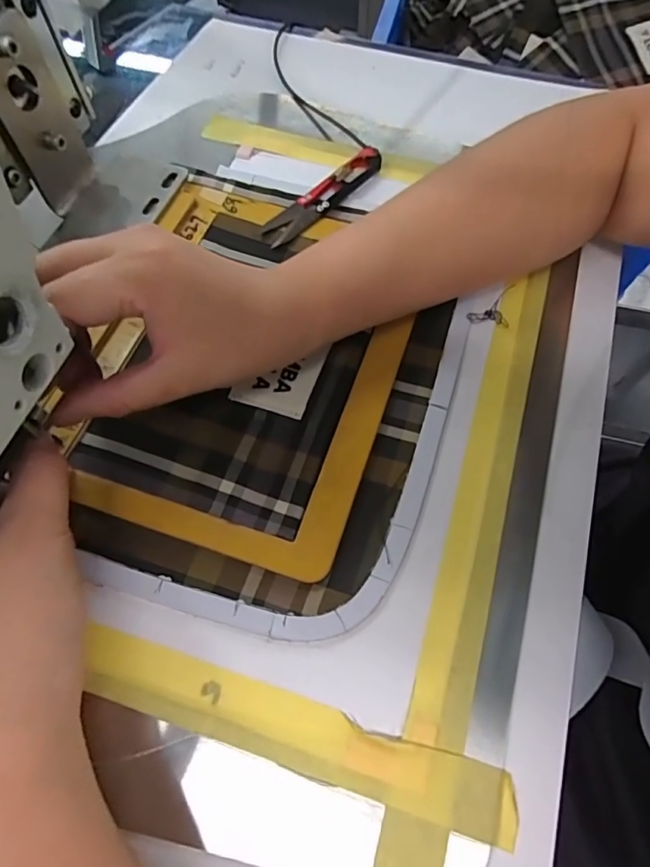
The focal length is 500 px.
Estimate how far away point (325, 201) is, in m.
0.318
